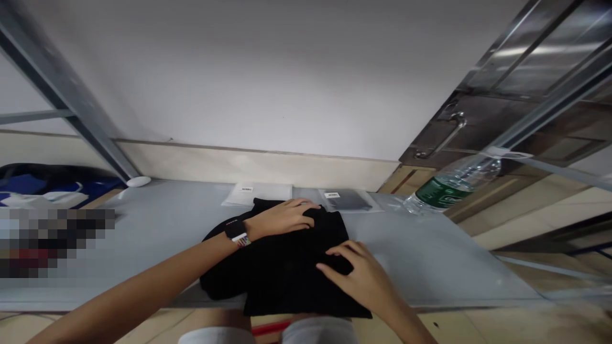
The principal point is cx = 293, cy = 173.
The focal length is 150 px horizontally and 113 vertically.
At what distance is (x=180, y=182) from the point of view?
1.793ft

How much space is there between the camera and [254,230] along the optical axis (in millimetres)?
295

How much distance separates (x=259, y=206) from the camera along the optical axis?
444 millimetres

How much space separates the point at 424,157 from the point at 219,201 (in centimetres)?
81.6

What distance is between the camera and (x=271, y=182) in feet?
1.84

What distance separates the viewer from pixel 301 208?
1.194ft

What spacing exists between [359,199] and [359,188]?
78mm

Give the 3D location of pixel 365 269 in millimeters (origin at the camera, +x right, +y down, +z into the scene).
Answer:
(130, 232, 273)

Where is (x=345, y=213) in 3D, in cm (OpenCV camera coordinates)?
(16.6, 17.1, 48.1)

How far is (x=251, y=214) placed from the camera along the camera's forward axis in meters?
0.42

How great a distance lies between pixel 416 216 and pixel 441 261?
0.18m

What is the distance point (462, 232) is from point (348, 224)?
1.267 ft

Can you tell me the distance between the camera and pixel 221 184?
54.4 centimetres

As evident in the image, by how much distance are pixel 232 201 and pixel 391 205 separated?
0.56 m

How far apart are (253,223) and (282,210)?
7.1 cm

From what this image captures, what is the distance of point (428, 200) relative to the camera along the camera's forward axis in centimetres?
47.7

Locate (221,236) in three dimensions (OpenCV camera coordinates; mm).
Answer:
(-129, 151, 268)

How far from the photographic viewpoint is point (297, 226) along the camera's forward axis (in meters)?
0.35
